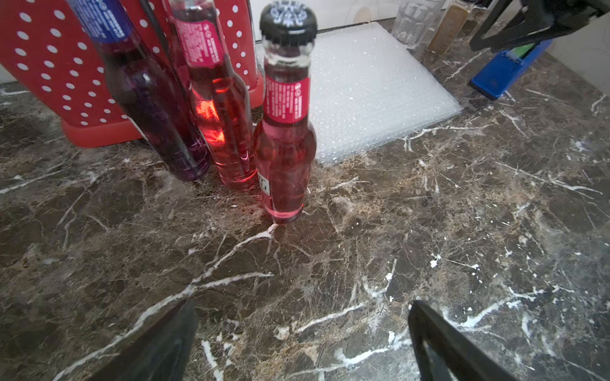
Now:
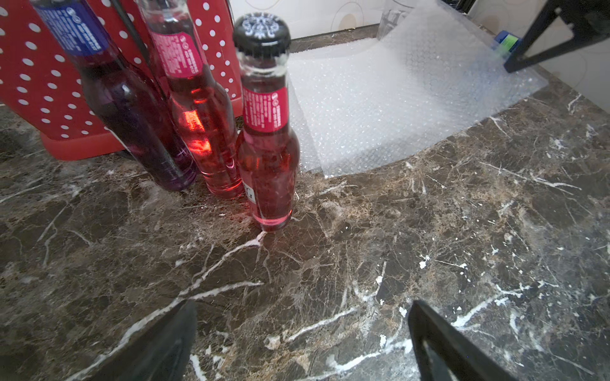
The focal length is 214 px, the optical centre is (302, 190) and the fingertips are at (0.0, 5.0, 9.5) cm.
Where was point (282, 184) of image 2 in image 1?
[297, 177]
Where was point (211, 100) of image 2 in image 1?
[230, 90]
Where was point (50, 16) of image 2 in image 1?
[78, 2]
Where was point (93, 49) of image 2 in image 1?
[118, 36]
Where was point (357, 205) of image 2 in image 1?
[369, 201]
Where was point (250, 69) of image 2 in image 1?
[274, 58]
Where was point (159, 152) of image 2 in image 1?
[174, 141]
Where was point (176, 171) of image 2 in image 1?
[190, 161]
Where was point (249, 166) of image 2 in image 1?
[266, 157]
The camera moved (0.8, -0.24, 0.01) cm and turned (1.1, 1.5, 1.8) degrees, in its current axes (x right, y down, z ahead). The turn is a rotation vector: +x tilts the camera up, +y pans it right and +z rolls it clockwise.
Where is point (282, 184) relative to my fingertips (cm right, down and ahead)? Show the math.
In image 1: (297, 177)
Lens distortion: small
Without the rotation = (297, 177) rotated by (-1.1, -1.5, -1.8) degrees = (291, 181)
Parallax in x = 291 − 282 = 9 px, too small to triangulate
Depth ≈ 18.3 cm
Right of the camera = (x − centre x) × depth ÷ focal length = (282 − 302) × 18.3 ÷ 214 = -1.7 cm
Down from the camera = (y − centre y) × depth ÷ focal length = (184 − 190) × 18.3 ÷ 214 = -0.5 cm
From the fingertips = (right, down, depth) − fingertips = (-1.7, -0.5, 18.3) − (0.0, 5.0, 9.5) = (-1.7, -5.5, 8.8) cm
If I closed now, would that point be between the fingertips? no
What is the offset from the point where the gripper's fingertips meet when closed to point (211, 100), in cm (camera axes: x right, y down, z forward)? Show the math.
In image 1: (230, 90)
Lens distortion: small
Without the rotation = (230, 90) rotated by (-1.1, -1.5, -1.8) degrees = (221, 96)
Parallax in x = 221 − 211 = 10 px
Pixels from centre = 221 − 302 = -81 px
Depth = (focal length × move right − pixels from centre × move ahead) ÷ parallax = (214 × 0.8 − (-81) × 0.01) ÷ 10 = (171.2 − (-0.81)) ÷ 10 = 172.01 ÷ 10 = 17.2 cm
Right of the camera ≈ -7.3 cm
Down from the camera ≈ -6.8 cm
From the fingertips = (right, down, depth) − fingertips = (-7.3, -6.8, 17.2) − (0.0, 5.0, 9.5) = (-7.3, -11.8, 7.7) cm
If I closed now, would that point be between the fingertips? no
